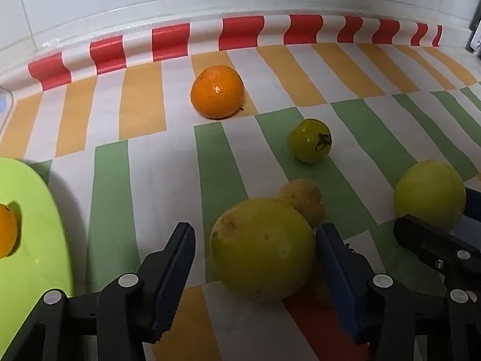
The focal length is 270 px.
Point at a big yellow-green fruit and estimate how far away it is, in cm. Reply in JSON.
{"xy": [261, 242], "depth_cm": 10.0}
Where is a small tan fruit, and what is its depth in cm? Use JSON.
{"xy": [301, 193], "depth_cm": 14.1}
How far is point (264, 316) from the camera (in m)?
0.119
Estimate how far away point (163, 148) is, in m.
0.185
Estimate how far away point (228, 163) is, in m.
0.180
